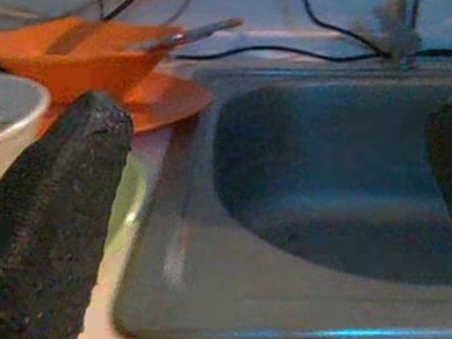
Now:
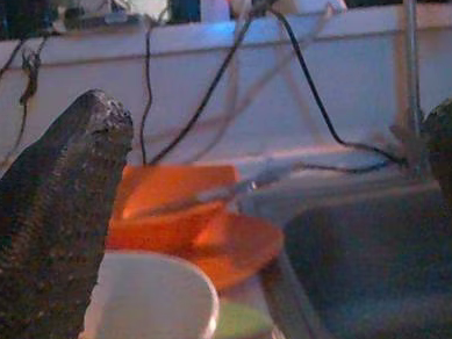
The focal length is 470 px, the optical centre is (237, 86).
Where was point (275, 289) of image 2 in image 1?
[181, 148]
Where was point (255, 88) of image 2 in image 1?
out of view
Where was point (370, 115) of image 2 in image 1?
out of view
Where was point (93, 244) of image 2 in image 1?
on the gripper
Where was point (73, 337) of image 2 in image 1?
on the gripper
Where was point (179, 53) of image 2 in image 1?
out of view
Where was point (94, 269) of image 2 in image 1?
on the gripper
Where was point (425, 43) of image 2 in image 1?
out of view
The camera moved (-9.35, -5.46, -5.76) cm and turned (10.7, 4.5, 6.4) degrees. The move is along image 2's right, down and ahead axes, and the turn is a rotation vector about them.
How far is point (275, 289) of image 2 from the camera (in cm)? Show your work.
In image 1: (181, 148)
Lens distortion: small
With the camera's turn undone = (181, 148) rotated by (-10.7, -4.5, -6.4) degrees = (153, 250)
Disparity in x = 153 - 275 = -122 px
Pixels from centre = 153 - 237 = -84 px
Depth = (focal length · move right - pixels from centre · move ahead) / disparity = (470 · (-9.35) - (-84) · (-5.76)) / (-122) = (-4394.5 - 483.84) / (-122) = -4878.34 / (-122) = 40.0 cm
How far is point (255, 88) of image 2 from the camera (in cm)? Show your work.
In image 1: out of view, so can't triangulate
Depth ≈ 65.8 cm
